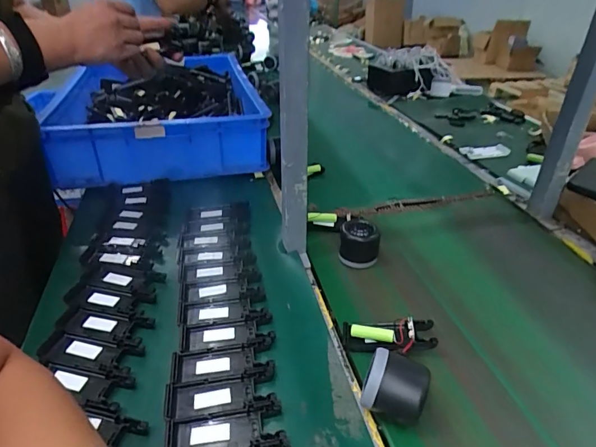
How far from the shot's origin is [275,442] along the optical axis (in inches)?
14.57

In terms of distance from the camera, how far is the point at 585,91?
0.608m

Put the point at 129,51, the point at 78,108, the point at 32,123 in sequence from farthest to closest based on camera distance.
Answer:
the point at 78,108 → the point at 32,123 → the point at 129,51

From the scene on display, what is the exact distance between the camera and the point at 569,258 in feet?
2.124

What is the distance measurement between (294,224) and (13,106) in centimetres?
45.7

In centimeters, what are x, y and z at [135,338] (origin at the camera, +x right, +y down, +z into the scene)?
(-17.9, 12.7, 46.7)

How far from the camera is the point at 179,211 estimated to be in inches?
29.18

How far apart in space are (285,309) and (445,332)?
0.194 m

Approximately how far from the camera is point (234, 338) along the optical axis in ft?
1.570

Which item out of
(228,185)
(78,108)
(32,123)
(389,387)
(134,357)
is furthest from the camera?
(78,108)

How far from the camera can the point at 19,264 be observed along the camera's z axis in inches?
24.48

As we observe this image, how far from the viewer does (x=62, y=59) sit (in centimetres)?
55.6

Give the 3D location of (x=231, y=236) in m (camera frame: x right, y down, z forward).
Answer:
(-0.103, 0.020, 0.656)

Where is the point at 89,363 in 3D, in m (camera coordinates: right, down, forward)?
(-0.219, 0.147, 0.446)

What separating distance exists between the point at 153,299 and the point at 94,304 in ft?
0.231

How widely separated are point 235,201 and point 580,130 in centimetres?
56.3

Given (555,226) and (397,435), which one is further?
(555,226)

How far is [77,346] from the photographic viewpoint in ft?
1.518

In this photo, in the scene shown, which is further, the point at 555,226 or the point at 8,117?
the point at 555,226

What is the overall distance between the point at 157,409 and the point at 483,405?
1.076 ft

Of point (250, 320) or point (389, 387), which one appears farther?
point (250, 320)

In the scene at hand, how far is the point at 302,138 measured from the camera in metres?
0.533

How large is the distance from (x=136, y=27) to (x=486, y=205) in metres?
0.648
